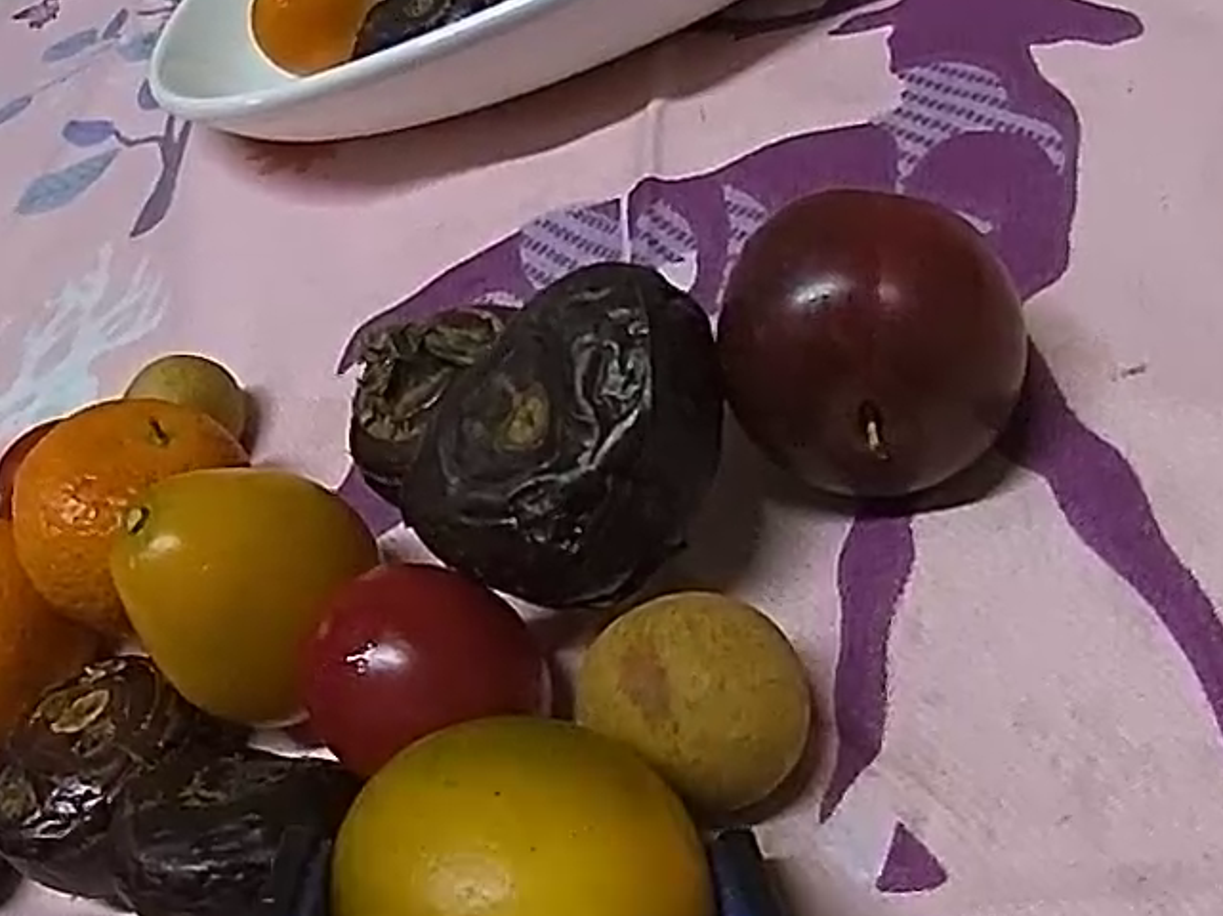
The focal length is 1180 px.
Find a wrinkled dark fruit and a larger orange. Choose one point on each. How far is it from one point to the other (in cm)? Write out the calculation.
Wrinkled dark fruit: pixel (563, 466), depth ~ 13.8 cm
Larger orange: pixel (86, 476), depth ~ 18.5 cm
Gap across the image ~ 7.7 cm
Depth gap = 18.5 - 13.8 = 4.7 cm
Straight-line distance = sqrt(gap across the image**2 + depth gap**2) = sqrt(7.7**2 + 4.7**2) = 9.0 cm
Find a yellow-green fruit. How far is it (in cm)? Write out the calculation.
Location: (689, 682)
Edge pixels: (612, 624), (797, 763)
Size in the image = sqrt((797 - 612)**2 + (763 - 624)**2) = 231 px
Actual size ~ 2.6 cm
Depth = focal length * actual size / size in the image = 1180 * 2.6 / 231 = 13.3 cm
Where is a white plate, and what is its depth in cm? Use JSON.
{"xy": [584, 0], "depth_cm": 20.2}
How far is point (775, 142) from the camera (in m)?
0.199
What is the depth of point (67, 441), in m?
0.192
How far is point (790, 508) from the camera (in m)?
0.156
